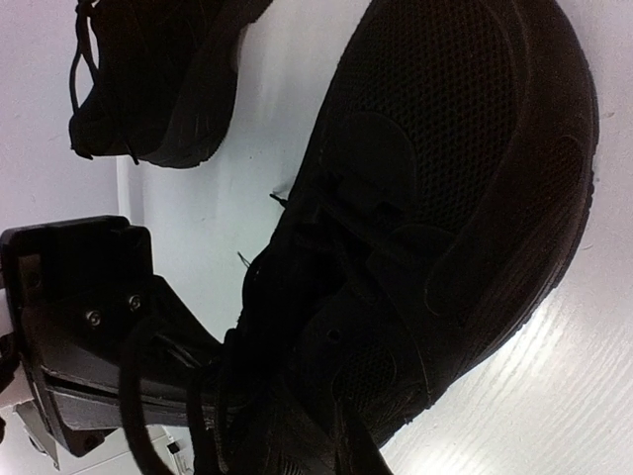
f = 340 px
What's the distance to point (206,134) from the camera position? Give it in millimeters. -> About 241 millimeters.
Please report the distance between the lens and point (149,130). Give it in millimeters. -> About 211 millimeters.
Quick one: depth of point (58,22)? Give it in millimeters. -> About 362 millimeters.
Depth of point (601,152) from the viewer? Give it in millimeters. -> About 89 millimeters.
How far would I have to move to get from point (58,22) to point (206,134) in a straight line? Give it in millimeters. -> About 431 millimeters.
Could you check if point (210,374) is closer to the camera than 200 millimeters? True or false? -> True.
Give the depth of point (202,358) relative to the camera. Give it in millimeters. -> About 114 millimeters.
Depth reading at point (368,354)? Give it in millimeters. -> About 93 millimeters.
